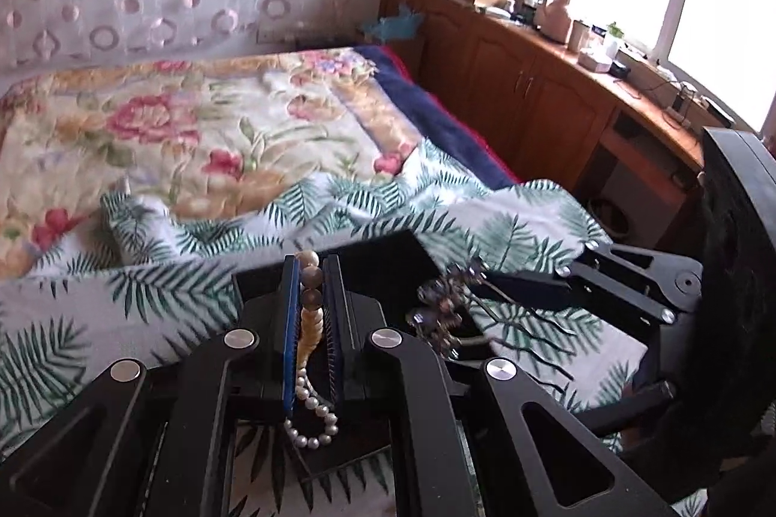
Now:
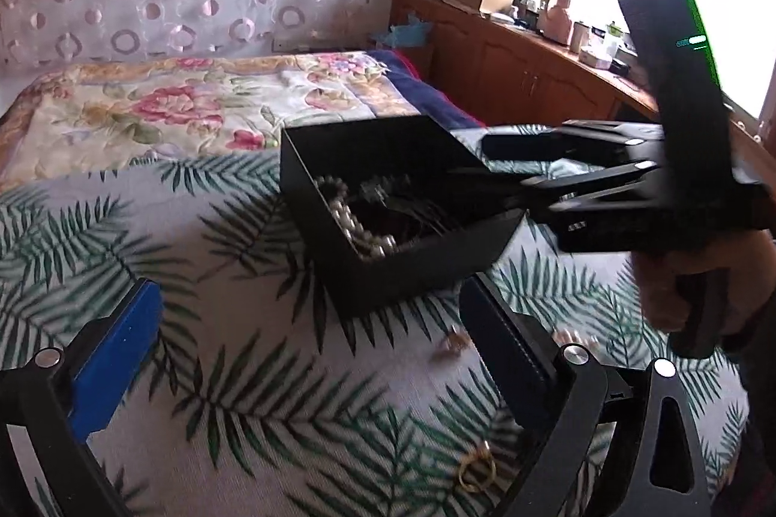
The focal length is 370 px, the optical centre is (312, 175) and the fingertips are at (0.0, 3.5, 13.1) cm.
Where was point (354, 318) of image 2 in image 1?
[312, 478]
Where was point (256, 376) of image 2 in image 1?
out of view
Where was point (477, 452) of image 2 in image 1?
out of view
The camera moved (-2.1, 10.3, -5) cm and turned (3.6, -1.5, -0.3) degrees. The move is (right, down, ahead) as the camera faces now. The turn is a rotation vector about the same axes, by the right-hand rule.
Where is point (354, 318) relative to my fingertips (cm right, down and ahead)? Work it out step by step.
Match in image 1: (312, 478)
Lens distortion: too large to triangulate
Depth ≈ 20.0 cm
Right of the camera ≈ 2.4 cm
Down from the camera ≈ 8.2 cm
Offset = (right, down, depth) - fingertips = (2.4, 8.2, 20.0) - (0.0, 3.5, 13.1) = (2.4, 4.7, 6.9) cm
Is that point where the fingertips would close? no
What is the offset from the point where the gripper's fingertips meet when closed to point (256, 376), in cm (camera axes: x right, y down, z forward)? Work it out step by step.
Match in image 1: out of view, so can't triangulate
Depth ≈ 16.7 cm
Right of the camera ≈ -2.8 cm
Down from the camera ≈ 10.3 cm
Offset = (right, down, depth) - fingertips = (-2.8, 10.3, 16.7) - (0.0, 3.5, 13.1) = (-2.8, 6.8, 3.6) cm
Is that point where the fingertips would close? no
